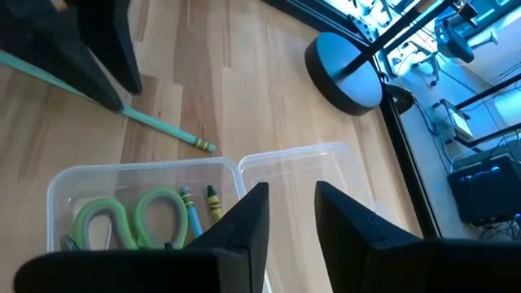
If you're looking at the yellow-green crayon at (x=214, y=204) in the image and want to look at the green-handled scissors at (x=107, y=207) next, which way do you shift your gaze, right or left?
=> left
To keep the green-handled scissors at (x=107, y=207) from colliding with the yellow-green crayon at (x=214, y=204), which sideways direction in the image should it not be moved, right or left?
=> right
